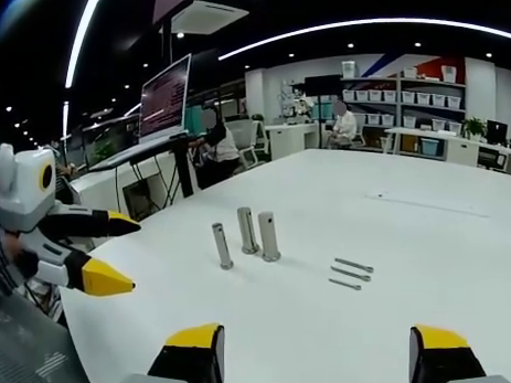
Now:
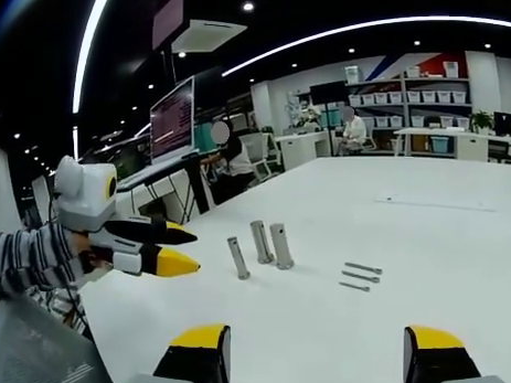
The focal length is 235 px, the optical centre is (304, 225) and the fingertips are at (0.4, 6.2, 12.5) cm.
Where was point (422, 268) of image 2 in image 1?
[414, 268]
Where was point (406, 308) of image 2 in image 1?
[400, 307]
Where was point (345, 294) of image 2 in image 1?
[335, 291]
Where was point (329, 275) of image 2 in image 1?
[318, 270]
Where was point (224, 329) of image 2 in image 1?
[218, 329]
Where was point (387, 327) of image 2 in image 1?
[382, 327]
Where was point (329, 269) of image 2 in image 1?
[318, 264]
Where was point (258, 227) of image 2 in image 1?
[245, 215]
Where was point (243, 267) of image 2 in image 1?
[226, 256]
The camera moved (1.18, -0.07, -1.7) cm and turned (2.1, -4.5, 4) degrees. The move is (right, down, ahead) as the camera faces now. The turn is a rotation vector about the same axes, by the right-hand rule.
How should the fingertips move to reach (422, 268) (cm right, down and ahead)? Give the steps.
In image 1: (414, 268)
Lens distortion: too large to triangulate
Estimated depth ≈ 27.9 cm
Right of the camera ≈ 15.6 cm
Down from the camera ≈ 5.7 cm
From the fingertips = (right, down, depth) - fingertips = (15.6, 5.7, 27.9) - (0.4, 6.2, 12.5) = (15.2, -0.5, 15.4) cm
Between the fingers? no
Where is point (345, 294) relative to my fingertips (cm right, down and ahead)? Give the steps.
In image 1: (335, 291)
Lens distortion: small
Without the rotation = (335, 291) rotated by (-2.1, 4.5, -4) degrees = (359, 298)
Parallax in x = 359 - 345 = 14 px
Pixels from centre = 359 - 304 = 55 px
Depth = (focal length * move right - pixels from centre * move ahead) / parallax = (235 * 1.18 - 55 * (-1.7)) / 14 = (277.3 - (-93.5)) / 14 = 370.8 / 14 = 26.5 cm
Right of the camera ≈ 4.8 cm
Down from the camera ≈ 8.1 cm
From the fingertips = (right, down, depth) - fingertips = (4.8, 8.1, 26.5) - (0.4, 6.2, 12.5) = (4.4, 1.9, 14.0) cm
Between the fingers? no
